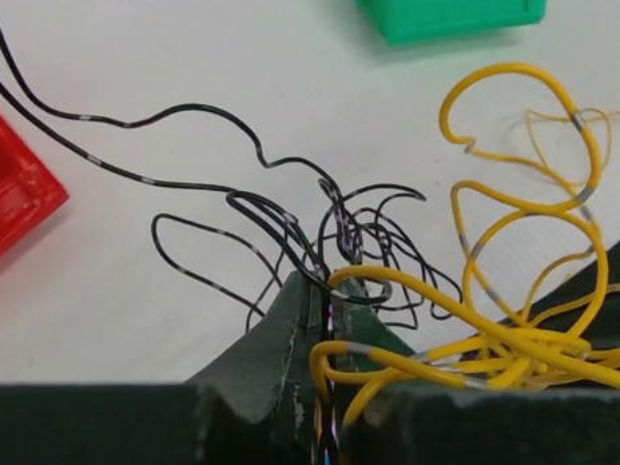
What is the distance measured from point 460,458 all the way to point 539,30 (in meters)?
0.466

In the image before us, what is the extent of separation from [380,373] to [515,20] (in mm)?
377

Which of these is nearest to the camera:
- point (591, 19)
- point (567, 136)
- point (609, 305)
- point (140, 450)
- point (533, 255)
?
point (140, 450)

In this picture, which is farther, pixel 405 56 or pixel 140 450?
pixel 405 56

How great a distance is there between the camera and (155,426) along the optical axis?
0.032m

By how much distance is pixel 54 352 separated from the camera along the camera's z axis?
0.310 metres

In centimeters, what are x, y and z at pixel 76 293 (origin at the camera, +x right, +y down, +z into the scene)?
(-12.7, 3.3, 32.3)

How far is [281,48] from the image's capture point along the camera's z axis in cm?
39.8

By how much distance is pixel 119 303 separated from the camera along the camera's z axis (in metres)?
0.323

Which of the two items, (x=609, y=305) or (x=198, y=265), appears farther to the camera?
(x=198, y=265)

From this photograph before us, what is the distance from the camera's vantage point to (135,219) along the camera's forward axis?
1.122 feet

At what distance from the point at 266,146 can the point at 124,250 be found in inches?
4.20

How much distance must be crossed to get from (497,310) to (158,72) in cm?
26.2

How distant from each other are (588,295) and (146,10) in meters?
0.343

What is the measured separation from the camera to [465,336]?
338 mm

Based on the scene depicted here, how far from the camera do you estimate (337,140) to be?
0.376 metres

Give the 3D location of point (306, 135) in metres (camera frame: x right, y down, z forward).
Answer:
(-0.002, -0.063, 0.375)

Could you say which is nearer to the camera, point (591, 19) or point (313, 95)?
point (313, 95)

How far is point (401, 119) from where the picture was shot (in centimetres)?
38.8

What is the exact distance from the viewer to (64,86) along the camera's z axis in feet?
1.210

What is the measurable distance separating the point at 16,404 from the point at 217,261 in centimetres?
30.7

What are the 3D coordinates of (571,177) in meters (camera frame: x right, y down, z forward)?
(0.178, -0.038, 0.386)

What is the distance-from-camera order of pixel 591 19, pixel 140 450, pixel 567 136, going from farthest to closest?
1. pixel 591 19
2. pixel 567 136
3. pixel 140 450
